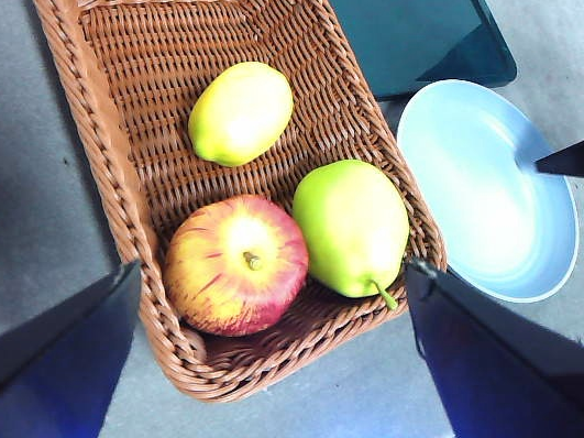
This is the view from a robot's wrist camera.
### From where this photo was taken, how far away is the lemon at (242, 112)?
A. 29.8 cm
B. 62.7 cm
A

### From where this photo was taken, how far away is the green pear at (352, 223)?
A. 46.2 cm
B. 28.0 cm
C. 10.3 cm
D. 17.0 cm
B

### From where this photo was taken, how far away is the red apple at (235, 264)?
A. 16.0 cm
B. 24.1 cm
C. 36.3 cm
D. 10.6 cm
B

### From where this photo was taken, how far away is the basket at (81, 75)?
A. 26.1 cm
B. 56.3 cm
A

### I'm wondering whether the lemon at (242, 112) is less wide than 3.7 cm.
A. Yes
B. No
B

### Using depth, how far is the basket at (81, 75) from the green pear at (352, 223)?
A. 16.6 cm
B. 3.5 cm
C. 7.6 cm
A

